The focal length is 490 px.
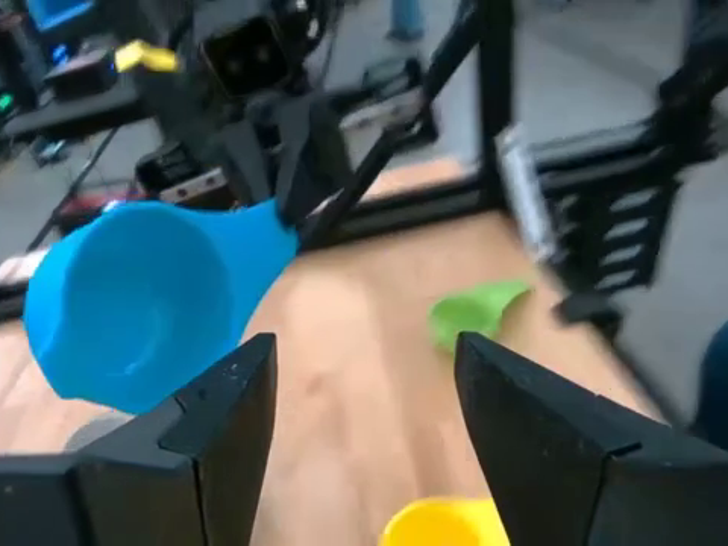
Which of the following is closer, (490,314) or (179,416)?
(179,416)

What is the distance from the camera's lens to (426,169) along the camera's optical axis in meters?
0.738

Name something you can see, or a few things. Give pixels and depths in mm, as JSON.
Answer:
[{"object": "blue cup", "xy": [138, 304], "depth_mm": 165}]

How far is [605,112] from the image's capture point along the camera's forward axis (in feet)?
8.830

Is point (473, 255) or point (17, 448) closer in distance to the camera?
point (17, 448)

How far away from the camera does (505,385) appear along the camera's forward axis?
8.5cm

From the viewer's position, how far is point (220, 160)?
27.4 cm

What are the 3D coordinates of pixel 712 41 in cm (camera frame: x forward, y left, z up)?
(55.0, -36.7, 24.5)

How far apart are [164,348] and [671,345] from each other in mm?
1552

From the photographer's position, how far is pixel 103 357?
154 mm

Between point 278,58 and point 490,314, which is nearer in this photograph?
point 278,58

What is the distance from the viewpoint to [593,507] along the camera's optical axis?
0.209ft

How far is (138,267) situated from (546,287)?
0.435m

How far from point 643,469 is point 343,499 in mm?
342

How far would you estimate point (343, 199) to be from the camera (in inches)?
23.47

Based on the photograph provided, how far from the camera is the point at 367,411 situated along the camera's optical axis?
0.423 m

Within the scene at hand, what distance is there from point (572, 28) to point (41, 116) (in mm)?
4159

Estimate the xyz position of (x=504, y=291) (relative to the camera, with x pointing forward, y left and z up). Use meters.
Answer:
(0.484, -0.133, -0.018)
